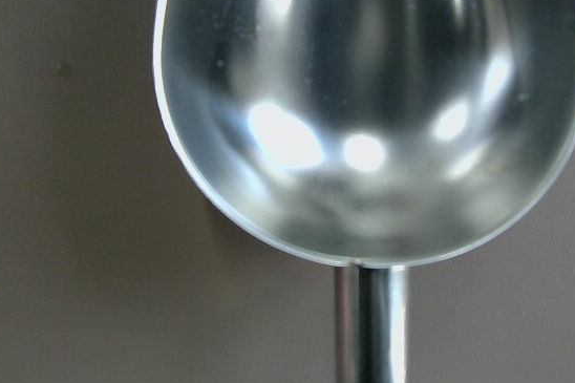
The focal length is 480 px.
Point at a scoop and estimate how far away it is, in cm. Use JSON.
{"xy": [374, 90], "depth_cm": 13.6}
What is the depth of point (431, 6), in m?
0.134
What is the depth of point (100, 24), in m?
0.151
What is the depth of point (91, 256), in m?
0.164
